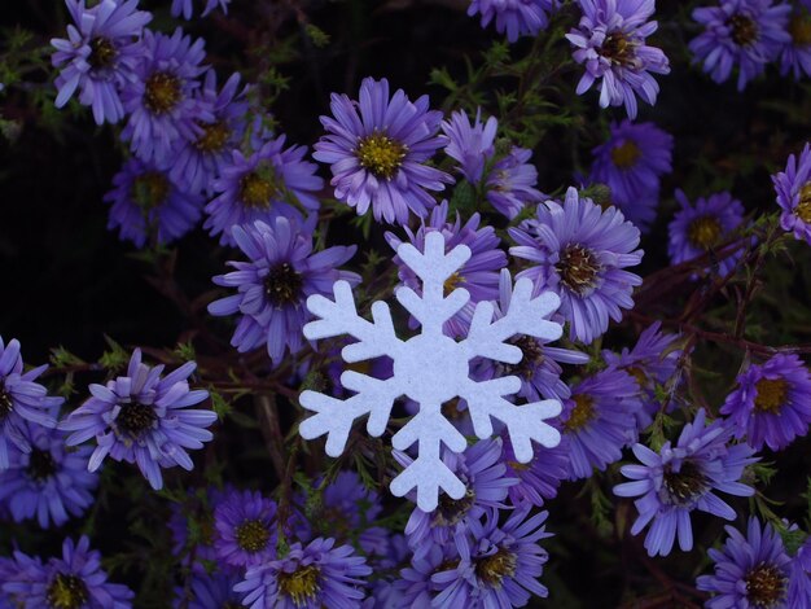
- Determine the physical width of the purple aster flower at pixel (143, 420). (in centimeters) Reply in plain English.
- The real-world width of the purple aster flower at pixel (143, 420) is close to 3.5 centimeters.
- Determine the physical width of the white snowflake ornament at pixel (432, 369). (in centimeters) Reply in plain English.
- The real-world width of the white snowflake ornament at pixel (432, 369) is close to 5.1 centimeters.
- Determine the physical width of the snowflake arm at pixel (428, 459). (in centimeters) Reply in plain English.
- The real-world width of the snowflake arm at pixel (428, 459) is close to 1.4 centimeters.
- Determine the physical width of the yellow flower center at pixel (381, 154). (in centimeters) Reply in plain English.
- The real-world width of the yellow flower center at pixel (381, 154) is close to 1.1 centimeters.
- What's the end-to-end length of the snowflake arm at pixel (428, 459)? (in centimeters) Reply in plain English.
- The maximum extent of the snowflake arm at pixel (428, 459) is roughly 2.0 centimeters.
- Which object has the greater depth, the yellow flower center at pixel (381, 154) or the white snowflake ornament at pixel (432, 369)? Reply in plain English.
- Between the yellow flower center at pixel (381, 154) and the white snowflake ornament at pixel (432, 369), the one lying at greater depth is the yellow flower center.
